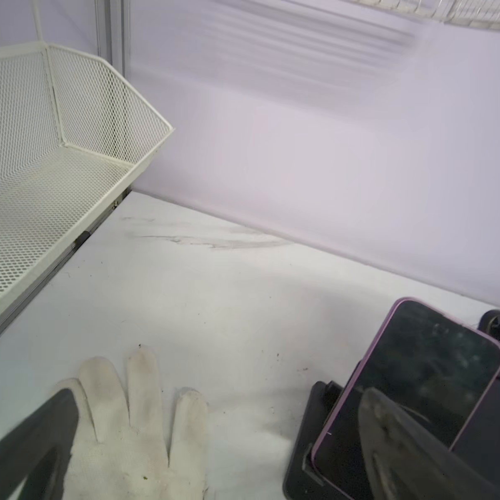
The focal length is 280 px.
If the robot picked up the purple-cased phone at (496, 365), it would carry it to the glove at (121, 467) by moving it to the left in the frame.
Sliding the glove at (121, 467) over to the purple-cased phone at (496, 365) would move it in the image in this vertical direction: up.
